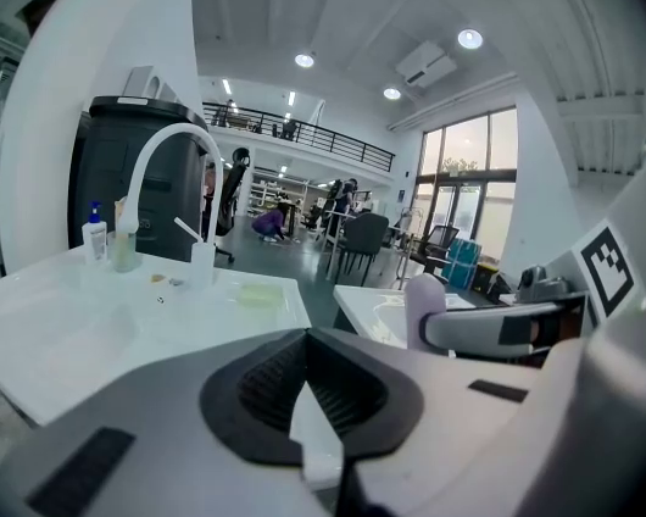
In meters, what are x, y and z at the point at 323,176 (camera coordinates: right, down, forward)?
(0.054, -2.655, 5.579)

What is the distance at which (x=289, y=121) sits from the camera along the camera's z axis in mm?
4608

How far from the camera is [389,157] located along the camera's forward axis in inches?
225.52

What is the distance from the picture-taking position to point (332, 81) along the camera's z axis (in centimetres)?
394.2

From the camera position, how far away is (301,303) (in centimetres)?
44.5

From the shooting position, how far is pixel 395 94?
13.209ft

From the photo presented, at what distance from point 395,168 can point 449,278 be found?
4241 millimetres

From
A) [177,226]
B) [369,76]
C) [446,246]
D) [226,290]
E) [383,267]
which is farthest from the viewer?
[369,76]

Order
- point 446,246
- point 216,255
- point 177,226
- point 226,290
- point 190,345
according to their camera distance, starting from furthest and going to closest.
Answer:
point 446,246 > point 216,255 > point 177,226 > point 226,290 > point 190,345

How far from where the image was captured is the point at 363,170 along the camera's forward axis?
5.669 metres

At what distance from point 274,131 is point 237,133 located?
115.0cm

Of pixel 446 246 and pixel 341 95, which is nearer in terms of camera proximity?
pixel 446 246

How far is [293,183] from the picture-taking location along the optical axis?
540.9 centimetres

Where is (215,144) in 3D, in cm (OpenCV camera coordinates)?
(-20.2, -21.5, 27.2)

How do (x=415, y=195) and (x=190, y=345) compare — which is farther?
(x=415, y=195)

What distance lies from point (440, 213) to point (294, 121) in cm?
504.0

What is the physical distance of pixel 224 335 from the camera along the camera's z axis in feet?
0.901

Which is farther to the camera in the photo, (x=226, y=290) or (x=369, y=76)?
(x=369, y=76)

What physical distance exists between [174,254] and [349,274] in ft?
6.061

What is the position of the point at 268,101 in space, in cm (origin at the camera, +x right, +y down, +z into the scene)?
(-152.2, -465.1, 417.6)

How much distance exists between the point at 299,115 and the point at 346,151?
1.903 m

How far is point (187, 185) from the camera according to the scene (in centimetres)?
58.5

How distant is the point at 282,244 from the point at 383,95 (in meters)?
5.703
